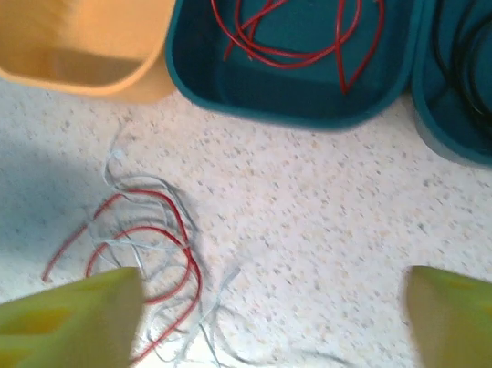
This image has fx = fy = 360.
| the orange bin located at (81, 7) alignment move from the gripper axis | Left: 18.5 centimetres / up: 4.7 centimetres |
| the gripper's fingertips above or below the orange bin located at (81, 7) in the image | Below |
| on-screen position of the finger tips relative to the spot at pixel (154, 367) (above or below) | Above |
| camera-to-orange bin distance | 34.6 centimetres |
